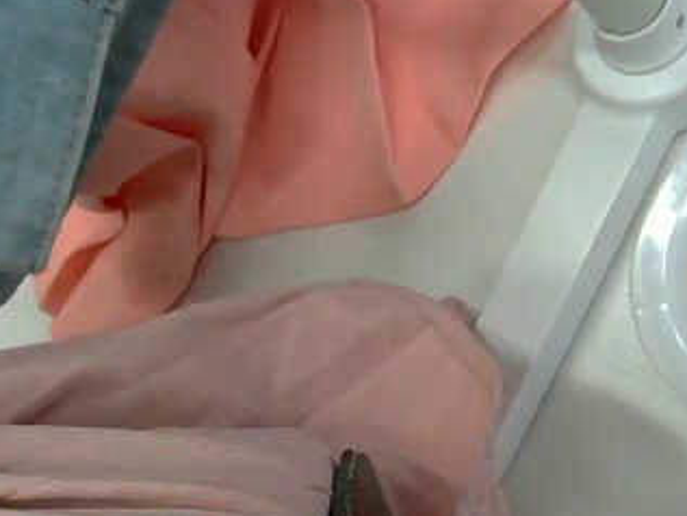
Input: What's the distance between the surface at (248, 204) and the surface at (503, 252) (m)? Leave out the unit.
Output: 0.14
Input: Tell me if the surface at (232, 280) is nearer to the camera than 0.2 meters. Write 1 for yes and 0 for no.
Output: 0
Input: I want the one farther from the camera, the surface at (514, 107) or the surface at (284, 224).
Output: surface at (284, 224)
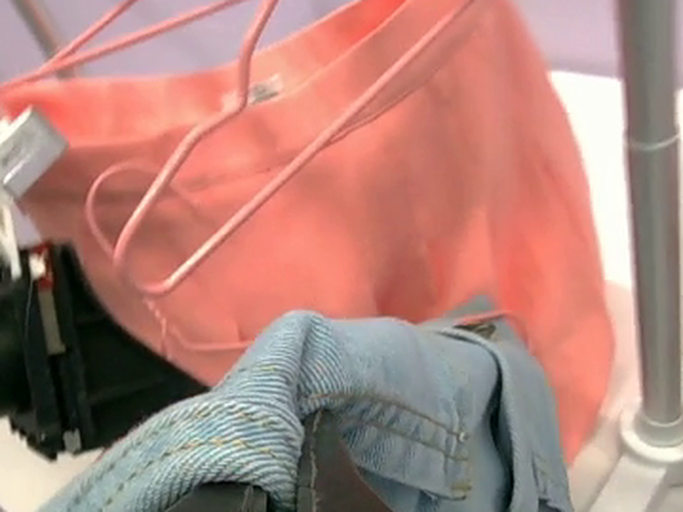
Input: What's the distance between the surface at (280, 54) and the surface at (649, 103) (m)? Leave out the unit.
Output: 0.25
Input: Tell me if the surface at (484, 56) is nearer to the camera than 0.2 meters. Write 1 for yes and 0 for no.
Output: 0
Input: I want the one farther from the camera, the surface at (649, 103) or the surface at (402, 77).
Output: surface at (402, 77)
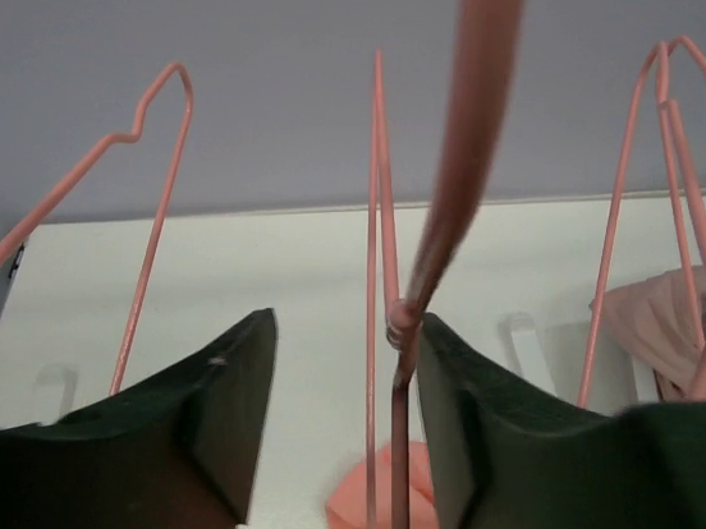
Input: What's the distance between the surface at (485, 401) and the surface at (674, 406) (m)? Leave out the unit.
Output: 0.05
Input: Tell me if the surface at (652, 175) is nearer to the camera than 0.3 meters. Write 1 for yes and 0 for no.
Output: 0
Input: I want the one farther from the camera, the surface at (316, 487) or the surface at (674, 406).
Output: surface at (316, 487)
